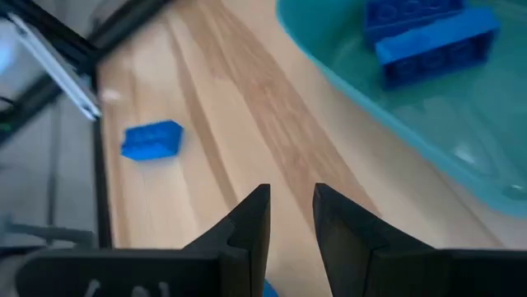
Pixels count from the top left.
After spinning the image half a turn, is the lighter teal tray at pixel [456, 115] on the right-hand side? -> no
Scanning this image left to right, as in English, would you reach the blue block at pixel [152, 140] before or after the centre? -> before
A card covers exactly one half of the image, right or left. Which half must it be if the blue block at pixel [152, 140] is showing? -> right
